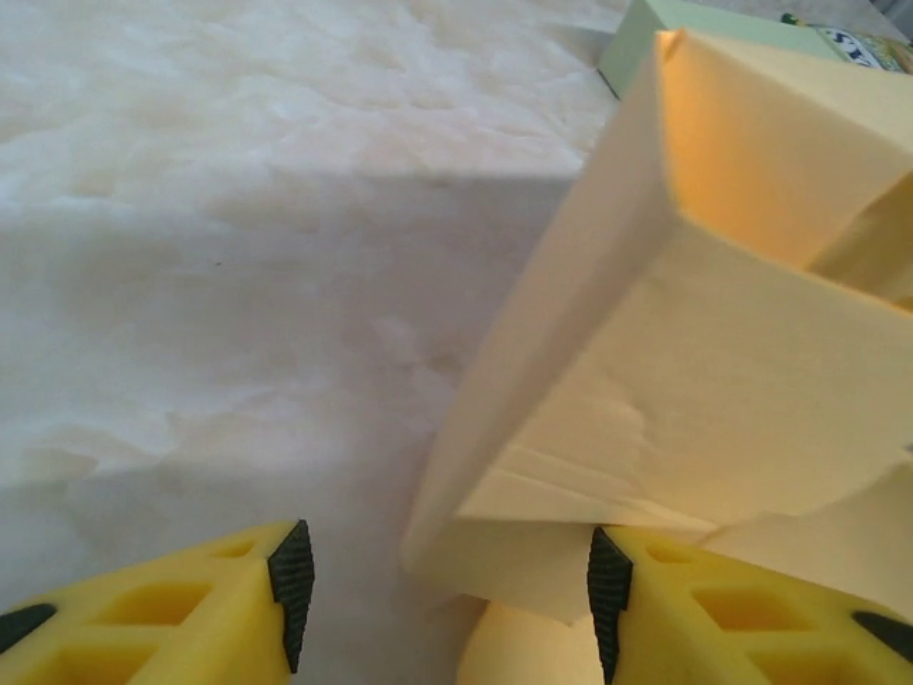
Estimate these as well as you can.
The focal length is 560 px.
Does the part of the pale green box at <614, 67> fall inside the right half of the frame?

Yes.

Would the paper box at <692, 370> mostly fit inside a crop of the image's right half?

Yes.

